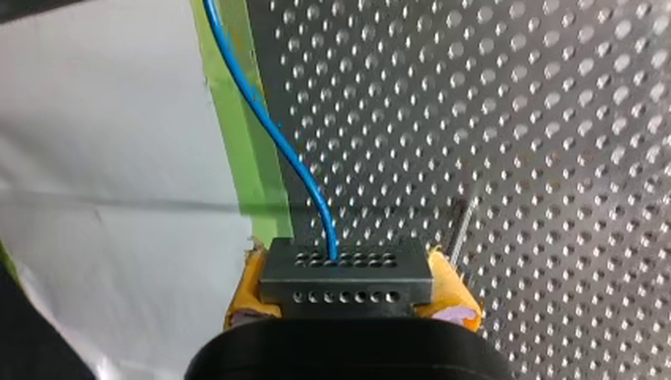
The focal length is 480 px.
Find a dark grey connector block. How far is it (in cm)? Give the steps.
Pixel: (345, 269)
Edge pixels: (260, 277), (431, 277)
Size in pixels = 431 - 260 = 171 px
Real size ≈ 4.0 cm
Depth = focal length · real size / size in pixels = 480 · 4.0 / 171 = 11.2 cm
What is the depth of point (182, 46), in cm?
40.0
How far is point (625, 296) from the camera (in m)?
0.35
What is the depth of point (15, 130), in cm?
51.3
